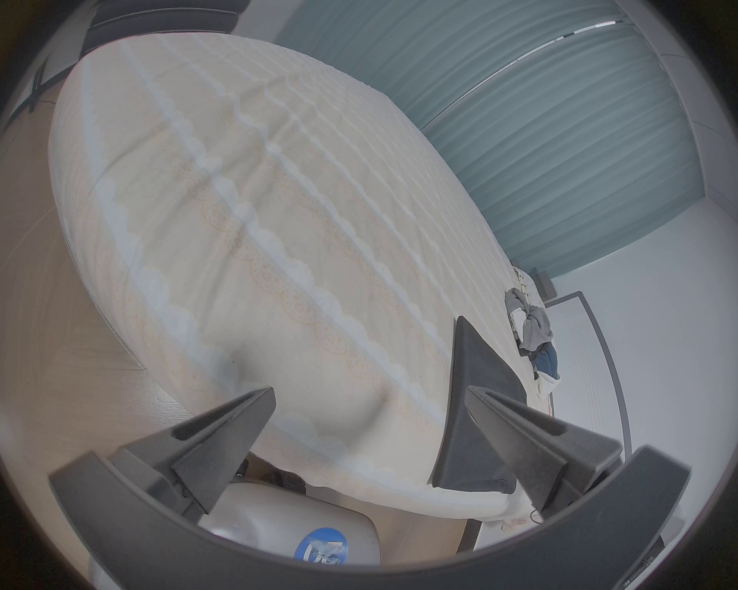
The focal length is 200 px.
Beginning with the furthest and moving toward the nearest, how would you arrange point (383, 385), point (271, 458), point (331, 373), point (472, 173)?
point (472, 173)
point (383, 385)
point (331, 373)
point (271, 458)

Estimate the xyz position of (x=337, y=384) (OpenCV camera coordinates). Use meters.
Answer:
(-0.020, 0.058, 0.122)

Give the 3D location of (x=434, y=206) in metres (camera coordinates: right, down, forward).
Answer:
(0.148, -0.198, 0.408)

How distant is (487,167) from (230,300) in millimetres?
1690

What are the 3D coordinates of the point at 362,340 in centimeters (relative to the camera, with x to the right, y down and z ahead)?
(-0.4, 3.4, 14.9)

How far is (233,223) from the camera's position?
0.112 metres

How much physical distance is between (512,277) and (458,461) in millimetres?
1174

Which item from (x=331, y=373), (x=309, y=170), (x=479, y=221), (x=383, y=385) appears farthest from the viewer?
(x=479, y=221)

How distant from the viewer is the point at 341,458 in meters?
0.108

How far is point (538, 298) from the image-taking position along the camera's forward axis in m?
1.119

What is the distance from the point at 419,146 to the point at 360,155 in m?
0.569

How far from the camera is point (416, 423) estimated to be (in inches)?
5.98

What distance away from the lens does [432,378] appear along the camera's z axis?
18.7 centimetres

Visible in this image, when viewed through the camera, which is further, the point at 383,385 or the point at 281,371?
the point at 383,385

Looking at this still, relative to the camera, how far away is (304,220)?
0.504 ft

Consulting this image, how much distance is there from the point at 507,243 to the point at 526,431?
186.8 cm

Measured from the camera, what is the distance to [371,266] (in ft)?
0.615

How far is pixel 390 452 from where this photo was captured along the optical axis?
0.417ft

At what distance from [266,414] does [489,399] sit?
101 millimetres

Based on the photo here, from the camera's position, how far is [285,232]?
13.8cm

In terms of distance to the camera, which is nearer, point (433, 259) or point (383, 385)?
point (383, 385)

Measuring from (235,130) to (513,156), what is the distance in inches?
65.80

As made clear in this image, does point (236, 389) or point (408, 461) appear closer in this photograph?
point (236, 389)
